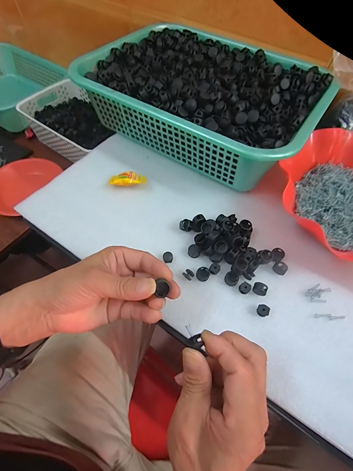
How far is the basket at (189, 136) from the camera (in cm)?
44.6
